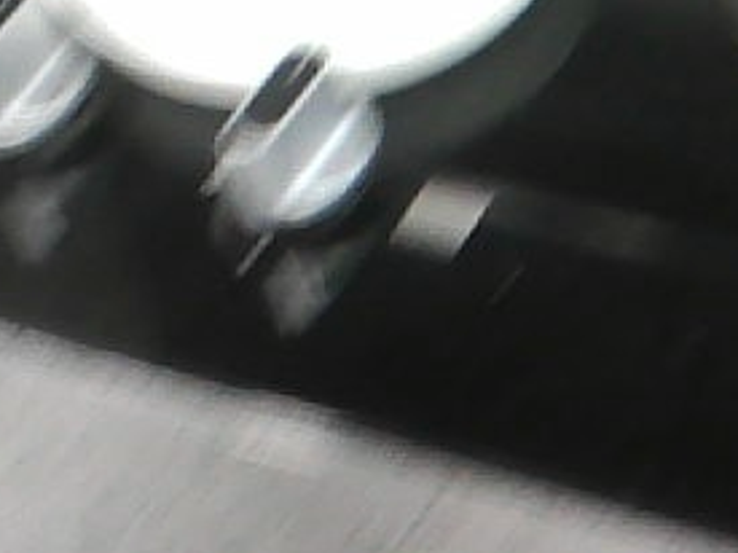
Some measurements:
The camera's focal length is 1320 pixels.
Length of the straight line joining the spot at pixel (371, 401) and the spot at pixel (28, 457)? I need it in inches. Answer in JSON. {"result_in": 3.6}
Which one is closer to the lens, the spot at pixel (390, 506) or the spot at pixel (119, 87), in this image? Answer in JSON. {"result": "spot at pixel (390, 506)"}
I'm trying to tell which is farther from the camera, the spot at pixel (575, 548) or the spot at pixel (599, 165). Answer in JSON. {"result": "spot at pixel (599, 165)"}
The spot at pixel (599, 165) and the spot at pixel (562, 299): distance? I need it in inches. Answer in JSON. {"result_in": 2.0}
